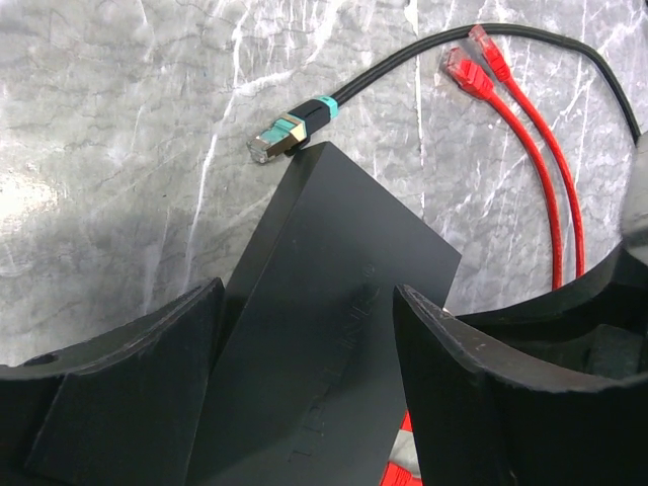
<question>Could you estimate how far the spot at pixel [298, 146] is from the camera in cm? A rough figure will do.</question>
<answer>17 cm</answer>
<question>Could you estimate how far the spot at pixel [280, 437] is from the camera in cm? A rough figure will do.</question>
<answer>15 cm</answer>
<question>Could you estimate how far the spot at pixel [174, 42] is from the camera in cm? A rough figure will do.</question>
<answer>15 cm</answer>
<question>Could you estimate how far the spot at pixel [285, 57] is from the camera in cm? A rough figure will do.</question>
<answer>18 cm</answer>
<question>Could you estimate how far the spot at pixel [314, 82] is from the camera in cm? A rough figure will do.</question>
<answer>18 cm</answer>
<question>Could you estimate how far the spot at pixel [447, 377] is from the camera in cm? A rough figure will do.</question>
<answer>8 cm</answer>
<question>What's the camera depth reading for the spot at pixel [549, 280] in cm? A rough figure will do.</question>
<answer>31 cm</answer>
<question>Estimate, in the real 3D scene, the distance from the spot at pixel [447, 377] to the spot at pixel [174, 42]. Measure in cm. A rough figure will do.</question>
<answer>15 cm</answer>
